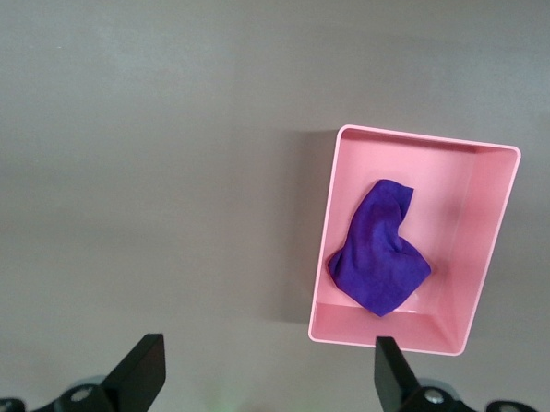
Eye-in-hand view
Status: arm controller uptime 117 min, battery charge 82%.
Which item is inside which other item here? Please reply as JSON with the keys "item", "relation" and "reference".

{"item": "purple cloth", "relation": "in", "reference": "pink bin"}

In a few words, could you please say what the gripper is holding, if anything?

Nothing at all

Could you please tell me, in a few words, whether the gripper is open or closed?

It is open

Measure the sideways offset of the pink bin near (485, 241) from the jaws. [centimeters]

28.2 right

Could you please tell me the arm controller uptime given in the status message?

The arm controller uptime is 117 min.

